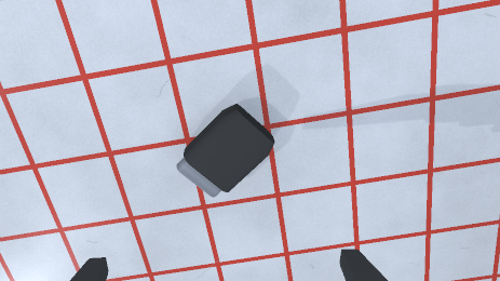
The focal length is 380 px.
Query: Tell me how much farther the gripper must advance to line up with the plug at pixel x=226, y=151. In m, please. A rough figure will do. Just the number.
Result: 0.06
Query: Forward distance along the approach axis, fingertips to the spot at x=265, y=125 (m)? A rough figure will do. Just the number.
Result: 0.07
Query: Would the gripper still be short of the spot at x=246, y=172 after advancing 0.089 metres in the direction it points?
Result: no
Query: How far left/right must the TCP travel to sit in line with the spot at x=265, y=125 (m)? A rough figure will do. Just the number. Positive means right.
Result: 0.02
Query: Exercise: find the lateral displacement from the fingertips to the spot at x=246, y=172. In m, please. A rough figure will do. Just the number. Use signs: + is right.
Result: 0.01
